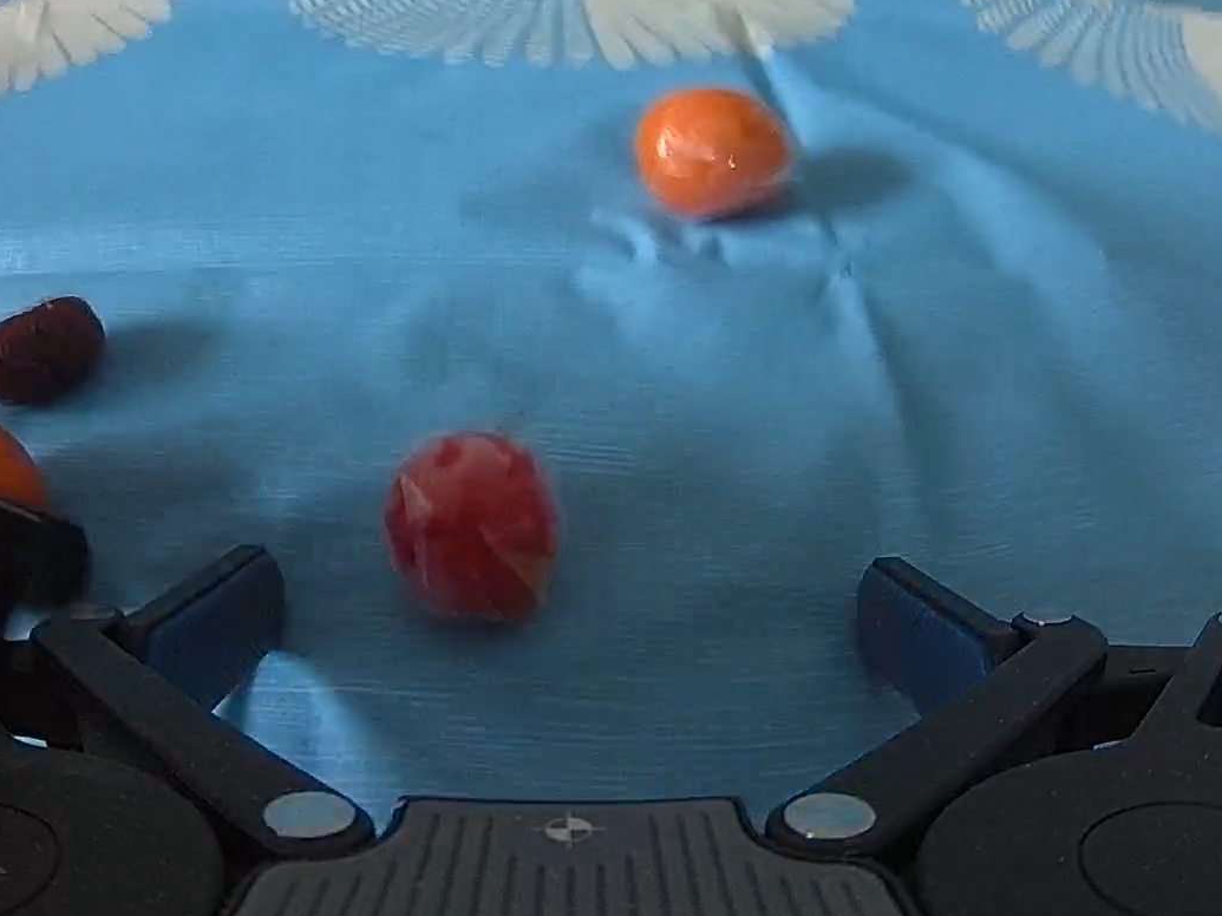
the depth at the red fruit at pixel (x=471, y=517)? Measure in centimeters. 12.6
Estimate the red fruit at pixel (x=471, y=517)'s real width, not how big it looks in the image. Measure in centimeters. 2.6
